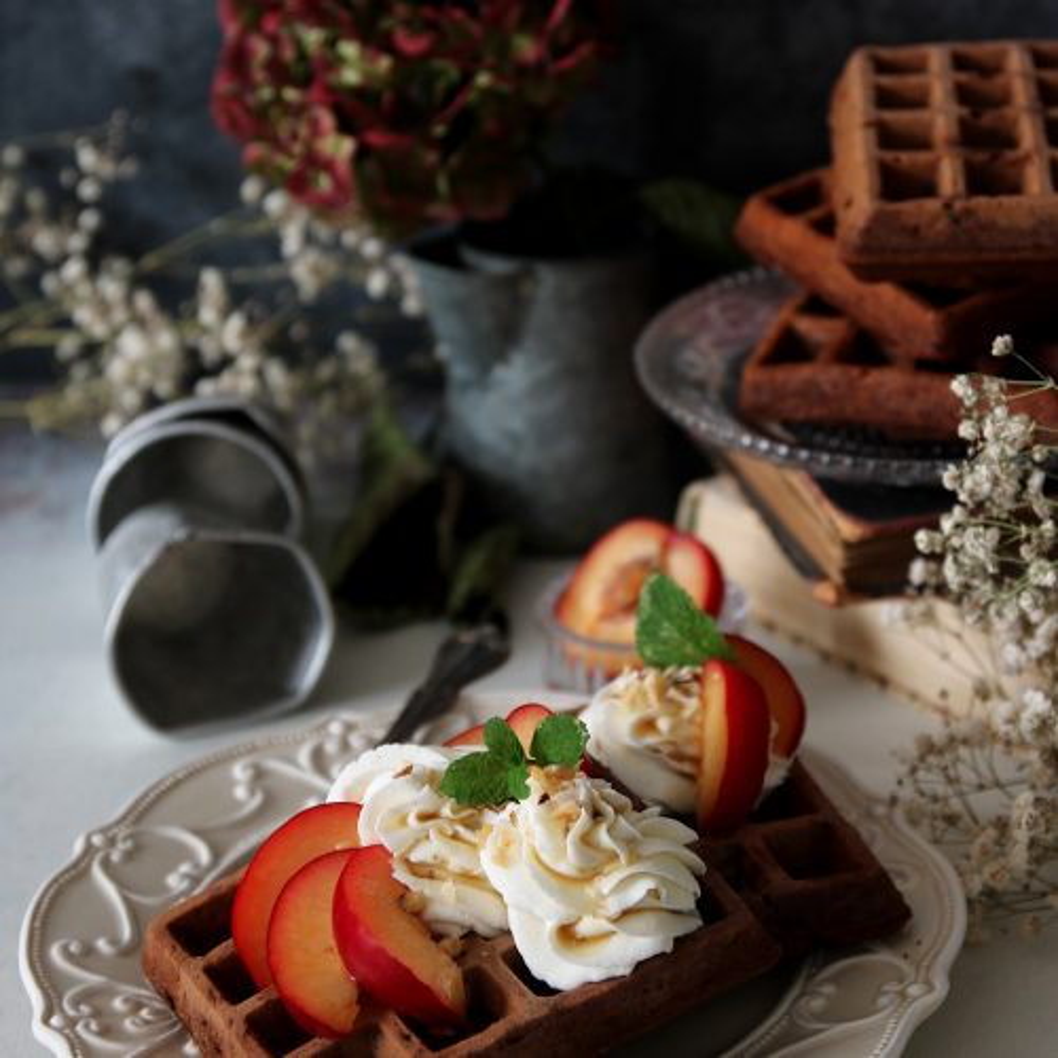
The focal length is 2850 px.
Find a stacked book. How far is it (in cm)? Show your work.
Pixel: (819, 623)
Endpoints: (680, 506), (968, 701)
Apparent size = sqrt((968 - 680)^2 + (701 - 506)^2) = 348 px
Physical size: about 12.2 cm
Depth = focal length * physical size / apparent size = 2850 * 12.2 / 348 = 99.9 cm
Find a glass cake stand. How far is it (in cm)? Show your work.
Pixel: (712, 388)
Endpoints: (657, 320), (936, 481)
Apparent size = sqrt((936 - 657)^2 + (481 - 320)^2) = 322 px
Physical size: about 11.3 cm
Depth = focal length * physical size / apparent size = 2850 * 11.3 / 322 = 100.0 cm
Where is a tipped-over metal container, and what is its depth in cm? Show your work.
Pixel: (208, 566)
Endpoints: (187, 400), (229, 722)
Apparent size = sqrt((229 - 187)^2 + (722 - 400)^2) = 325 px
Physical size: about 11.3 cm
Depth = focal length * physical size / apparent size = 2850 * 11.3 / 325 = 99.1 cm
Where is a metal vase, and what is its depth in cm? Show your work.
Pixel: (546, 388)
Endpoints: (491, 252), (604, 530)
Apparent size = sqrt((604 - 491)^2 + (530 - 252)^2) = 300 px
Physical size: about 11.2 cm
Depth = focal length * physical size / apparent size = 2850 * 11.2 / 300 = 106.4 cm
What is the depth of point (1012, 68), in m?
0.971
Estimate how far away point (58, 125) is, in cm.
116.3
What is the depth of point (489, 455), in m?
1.080
